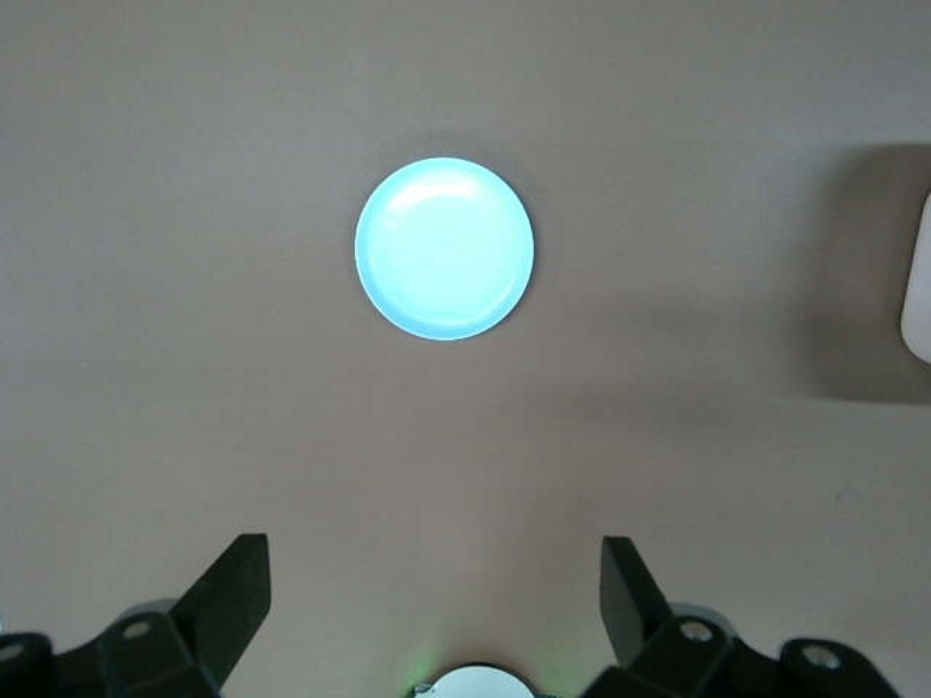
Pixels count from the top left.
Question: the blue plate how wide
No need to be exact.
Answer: 18 cm

